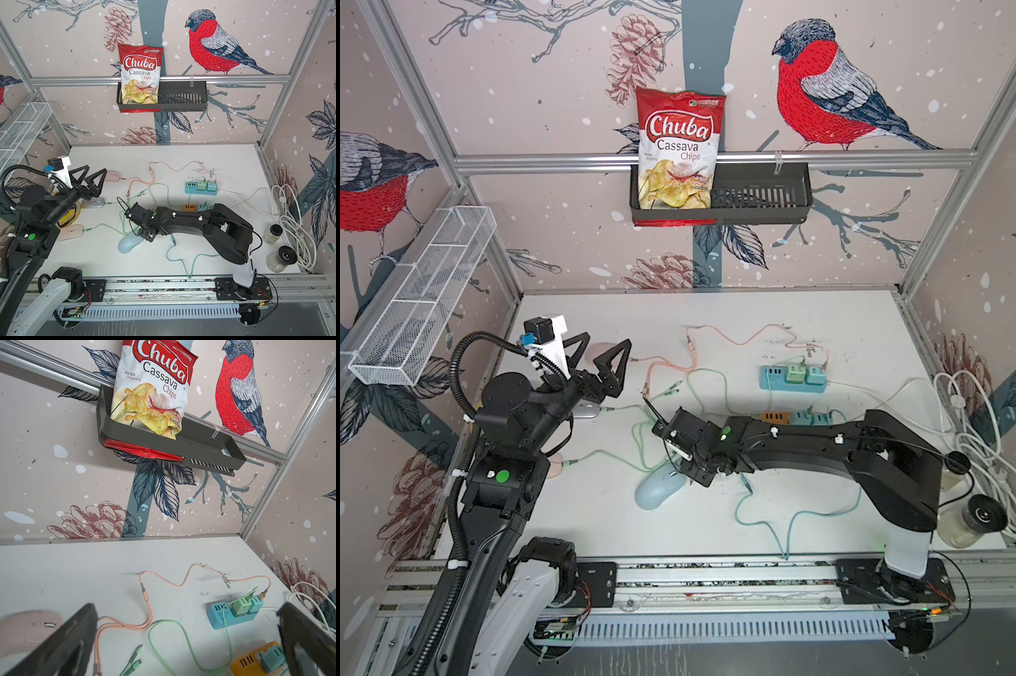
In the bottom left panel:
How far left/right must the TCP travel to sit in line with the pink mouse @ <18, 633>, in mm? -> left by 286 mm
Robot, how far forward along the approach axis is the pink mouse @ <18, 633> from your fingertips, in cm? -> ~13.0 cm
